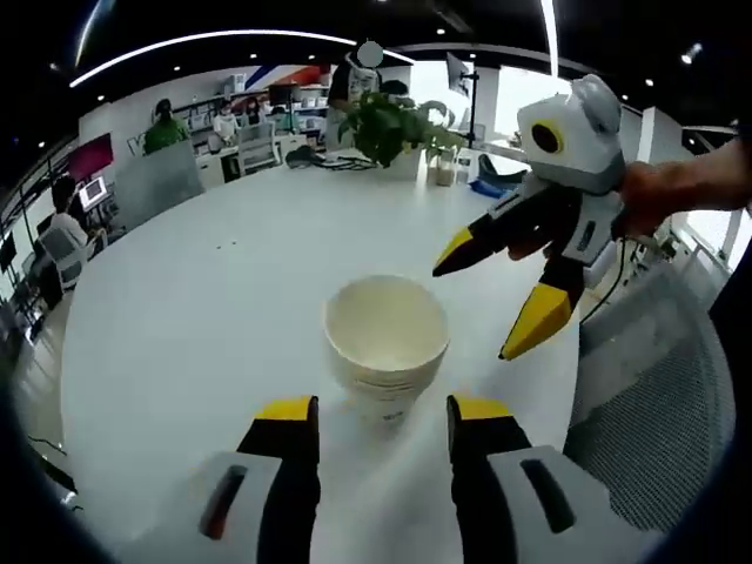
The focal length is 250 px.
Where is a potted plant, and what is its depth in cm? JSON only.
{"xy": [390, 129], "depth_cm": 60.5}
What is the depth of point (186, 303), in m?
0.29
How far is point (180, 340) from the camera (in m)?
0.24
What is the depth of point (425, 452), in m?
0.17
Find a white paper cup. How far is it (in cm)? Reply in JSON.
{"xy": [384, 323], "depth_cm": 16.0}
